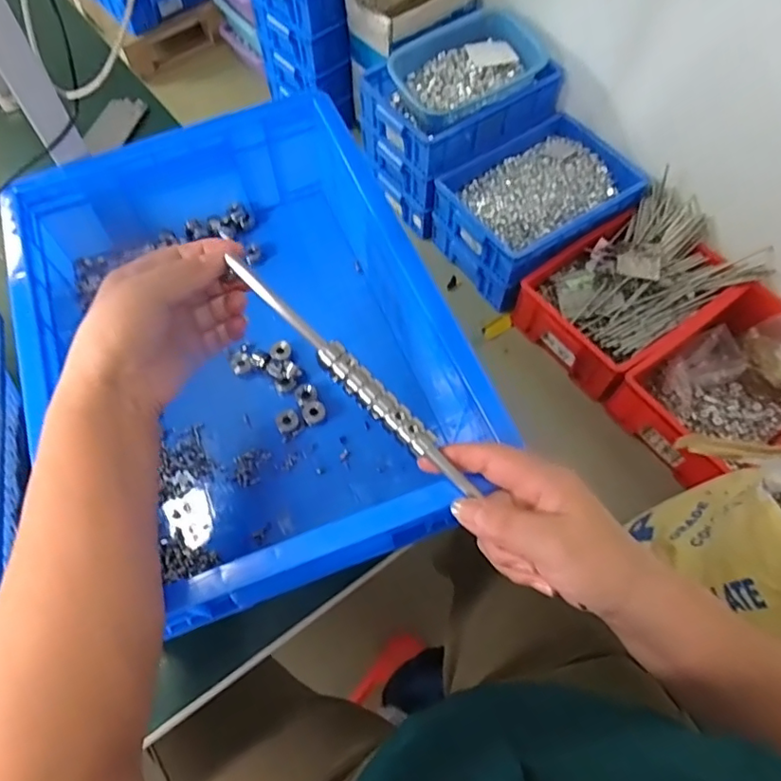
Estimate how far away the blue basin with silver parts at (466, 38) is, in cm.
138.8
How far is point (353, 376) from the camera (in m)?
0.336
